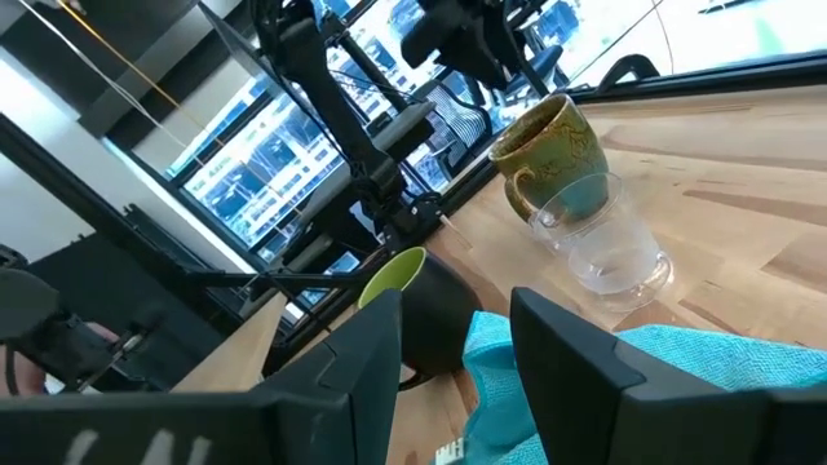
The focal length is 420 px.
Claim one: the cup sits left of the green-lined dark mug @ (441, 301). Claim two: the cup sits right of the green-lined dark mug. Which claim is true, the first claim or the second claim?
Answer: the second claim
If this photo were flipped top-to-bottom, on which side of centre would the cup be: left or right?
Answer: right
